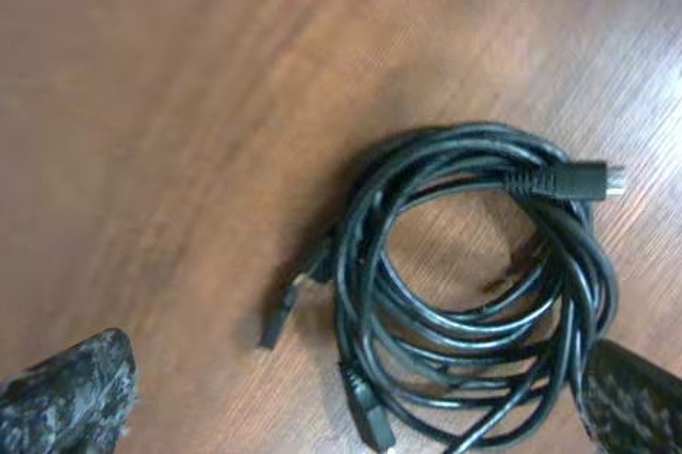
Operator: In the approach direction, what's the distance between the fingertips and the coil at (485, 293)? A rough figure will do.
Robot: 110mm ahead.
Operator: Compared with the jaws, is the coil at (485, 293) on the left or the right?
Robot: For the coil at (485, 293), it's right.
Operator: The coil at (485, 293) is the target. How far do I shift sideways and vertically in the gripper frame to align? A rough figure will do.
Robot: It's 56mm to the right and 69mm down.
